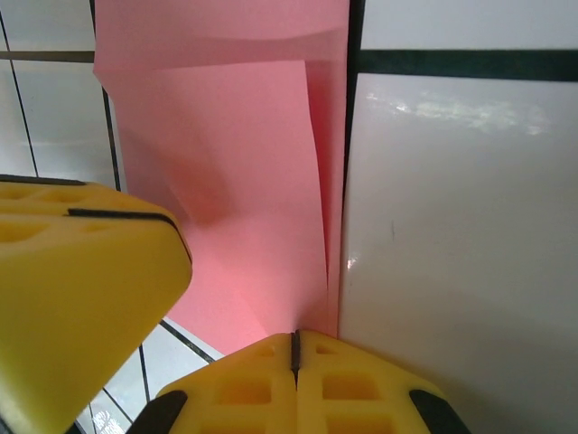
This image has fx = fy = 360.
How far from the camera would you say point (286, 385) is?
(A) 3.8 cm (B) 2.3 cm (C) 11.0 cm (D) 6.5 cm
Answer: D
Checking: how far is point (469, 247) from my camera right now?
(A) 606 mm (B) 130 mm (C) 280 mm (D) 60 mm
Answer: D
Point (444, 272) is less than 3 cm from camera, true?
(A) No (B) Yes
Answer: A
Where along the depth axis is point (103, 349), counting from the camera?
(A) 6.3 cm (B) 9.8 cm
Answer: A
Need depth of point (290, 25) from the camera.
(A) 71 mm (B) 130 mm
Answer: A
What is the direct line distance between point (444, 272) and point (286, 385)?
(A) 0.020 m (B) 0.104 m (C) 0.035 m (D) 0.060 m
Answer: C
